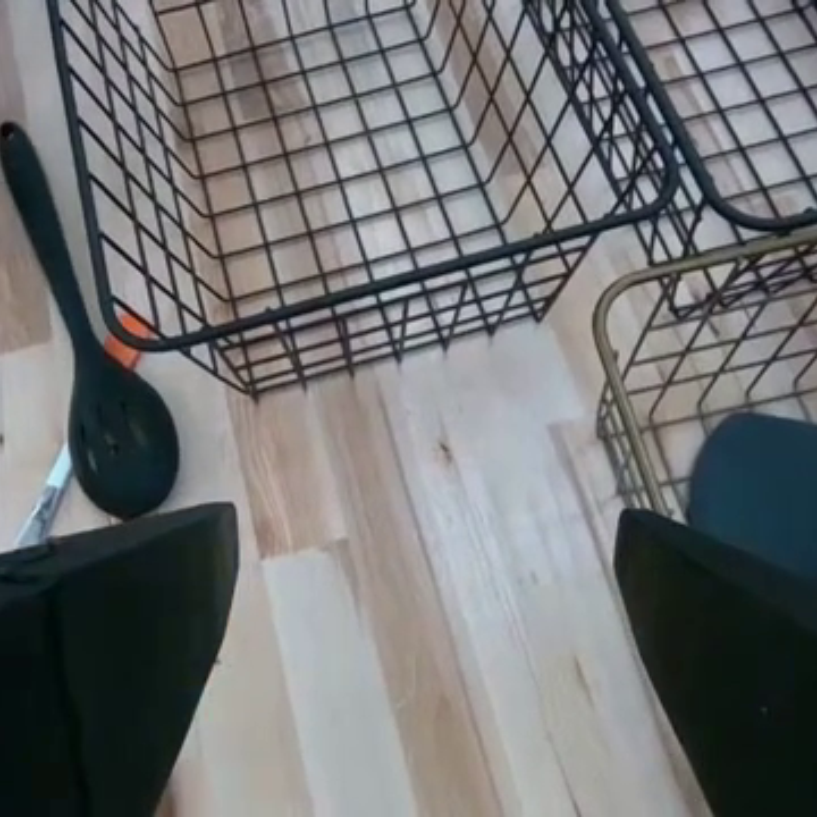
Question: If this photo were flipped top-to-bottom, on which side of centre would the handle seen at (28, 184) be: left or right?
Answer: left

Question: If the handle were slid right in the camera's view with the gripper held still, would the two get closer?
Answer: yes

